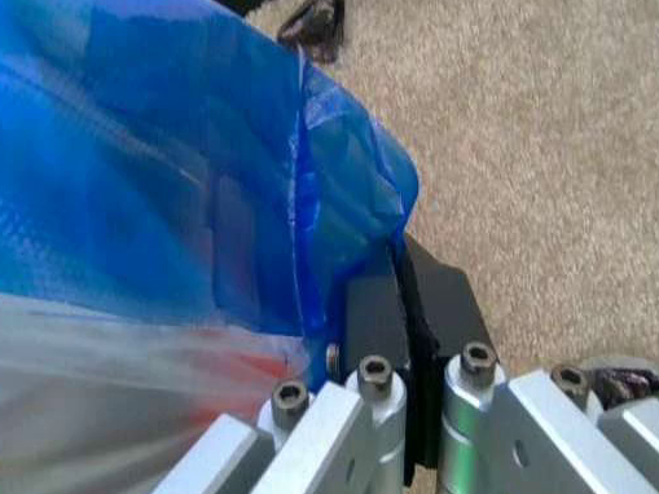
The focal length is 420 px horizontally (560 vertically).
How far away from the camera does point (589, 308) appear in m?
0.25

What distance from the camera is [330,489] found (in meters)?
0.07

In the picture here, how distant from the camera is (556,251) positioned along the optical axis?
26.5 centimetres

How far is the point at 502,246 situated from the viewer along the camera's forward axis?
277 millimetres

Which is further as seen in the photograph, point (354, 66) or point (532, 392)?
point (354, 66)

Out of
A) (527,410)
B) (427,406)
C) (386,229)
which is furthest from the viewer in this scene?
(386,229)

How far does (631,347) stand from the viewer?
23.5cm

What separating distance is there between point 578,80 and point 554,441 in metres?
0.29

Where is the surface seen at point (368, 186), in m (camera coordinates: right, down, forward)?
(0.011, -0.013, 0.117)

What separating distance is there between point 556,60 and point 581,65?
0.058 ft

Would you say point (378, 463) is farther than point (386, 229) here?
No

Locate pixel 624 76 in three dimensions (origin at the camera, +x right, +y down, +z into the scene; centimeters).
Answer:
(20.4, -8.8, 27.9)

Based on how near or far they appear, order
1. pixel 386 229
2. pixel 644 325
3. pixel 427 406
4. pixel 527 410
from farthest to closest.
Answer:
pixel 644 325 > pixel 386 229 > pixel 427 406 > pixel 527 410

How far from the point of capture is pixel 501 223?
28.2 centimetres

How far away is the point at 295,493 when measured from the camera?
0.201ft

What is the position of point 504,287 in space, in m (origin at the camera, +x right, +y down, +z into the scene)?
(0.115, 0.020, 0.269)

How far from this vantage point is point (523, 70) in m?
0.31

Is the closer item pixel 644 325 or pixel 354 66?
pixel 644 325

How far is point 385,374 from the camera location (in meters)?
0.09

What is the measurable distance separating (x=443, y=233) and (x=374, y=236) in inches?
7.40

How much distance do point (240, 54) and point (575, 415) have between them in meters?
0.09

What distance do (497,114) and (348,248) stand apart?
234 mm

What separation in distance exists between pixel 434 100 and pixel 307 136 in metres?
0.24
